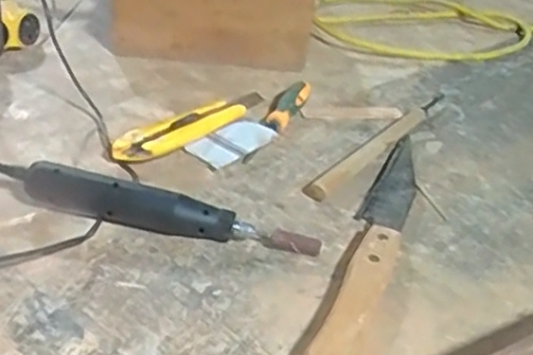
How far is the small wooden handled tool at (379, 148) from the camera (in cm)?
57.8
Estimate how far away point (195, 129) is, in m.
0.551
